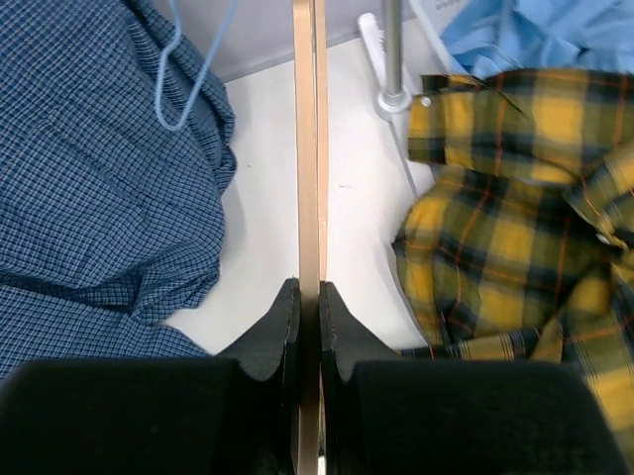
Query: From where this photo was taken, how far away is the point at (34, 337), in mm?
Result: It's roughly 441mm from the lens.
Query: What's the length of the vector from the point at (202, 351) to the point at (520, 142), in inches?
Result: About 19.5in.
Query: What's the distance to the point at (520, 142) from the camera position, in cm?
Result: 44.1cm or so.
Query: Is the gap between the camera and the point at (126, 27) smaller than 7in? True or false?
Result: False
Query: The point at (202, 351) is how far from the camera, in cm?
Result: The point at (202, 351) sits about 55.0cm away.
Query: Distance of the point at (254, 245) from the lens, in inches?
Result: I'd say 23.3in.
